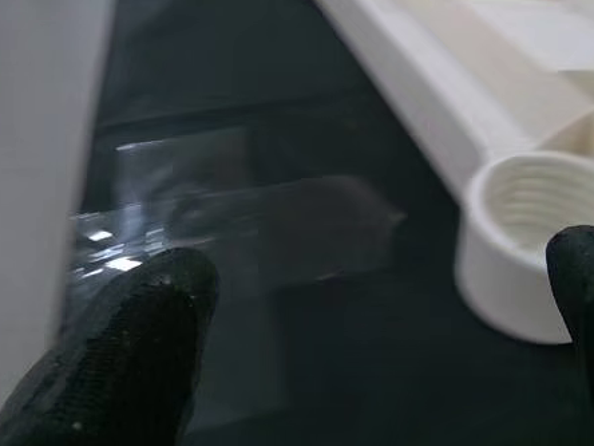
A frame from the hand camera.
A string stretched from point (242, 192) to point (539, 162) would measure 12.6 cm.
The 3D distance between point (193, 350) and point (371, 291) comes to 12.1 cm.
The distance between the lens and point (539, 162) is 18.2 cm.
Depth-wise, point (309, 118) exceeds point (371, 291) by 8.4 cm.
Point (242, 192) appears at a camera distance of 24.8 cm.
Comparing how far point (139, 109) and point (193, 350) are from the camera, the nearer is point (193, 350).
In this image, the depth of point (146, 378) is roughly 7.4 cm.
